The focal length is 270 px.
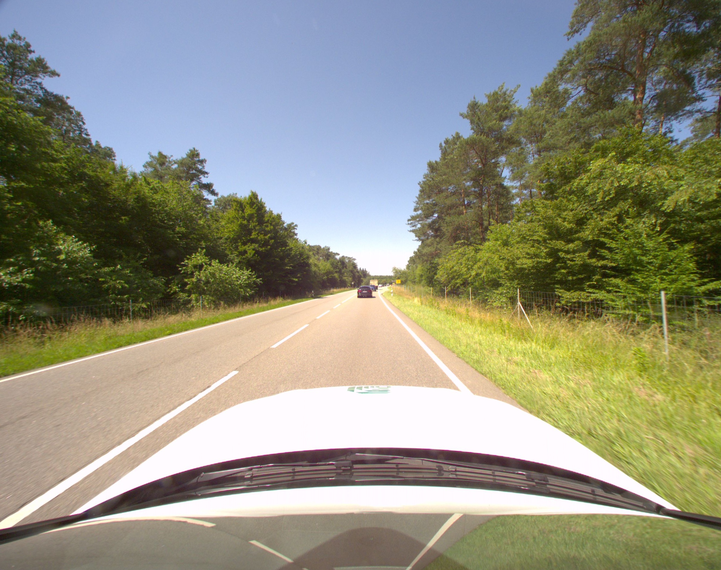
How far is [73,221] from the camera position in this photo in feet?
48.0

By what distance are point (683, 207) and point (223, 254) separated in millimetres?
31050

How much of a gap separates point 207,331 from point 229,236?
70.8 feet

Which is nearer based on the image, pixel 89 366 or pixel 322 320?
pixel 89 366

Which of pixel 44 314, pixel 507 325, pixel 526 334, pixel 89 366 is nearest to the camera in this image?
pixel 89 366

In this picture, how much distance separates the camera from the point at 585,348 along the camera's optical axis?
184 inches

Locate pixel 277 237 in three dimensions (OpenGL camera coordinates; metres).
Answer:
(-10.91, 5.60, -33.50)

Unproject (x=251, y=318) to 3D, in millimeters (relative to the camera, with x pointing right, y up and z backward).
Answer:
(-5618, -1696, -13308)

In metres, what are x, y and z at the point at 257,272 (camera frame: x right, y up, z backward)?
(-11.83, 1.15, -29.50)

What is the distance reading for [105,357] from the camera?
6.10 m

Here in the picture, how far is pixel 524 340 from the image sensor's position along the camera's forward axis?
6749 millimetres

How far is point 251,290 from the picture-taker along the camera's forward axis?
2551 centimetres

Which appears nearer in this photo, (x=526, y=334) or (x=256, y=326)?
(x=526, y=334)

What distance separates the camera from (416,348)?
6.50 meters

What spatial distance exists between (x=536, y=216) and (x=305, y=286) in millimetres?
35926

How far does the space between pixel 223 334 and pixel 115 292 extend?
9027 millimetres

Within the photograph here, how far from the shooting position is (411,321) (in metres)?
11.2

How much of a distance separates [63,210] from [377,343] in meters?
19.9

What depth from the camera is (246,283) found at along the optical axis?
22.8m

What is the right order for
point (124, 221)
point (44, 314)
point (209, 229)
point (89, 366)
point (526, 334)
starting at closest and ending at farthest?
1. point (89, 366)
2. point (526, 334)
3. point (44, 314)
4. point (124, 221)
5. point (209, 229)

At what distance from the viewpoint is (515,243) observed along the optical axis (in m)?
17.7

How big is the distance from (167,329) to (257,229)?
21.3 metres

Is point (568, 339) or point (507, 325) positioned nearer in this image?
point (568, 339)
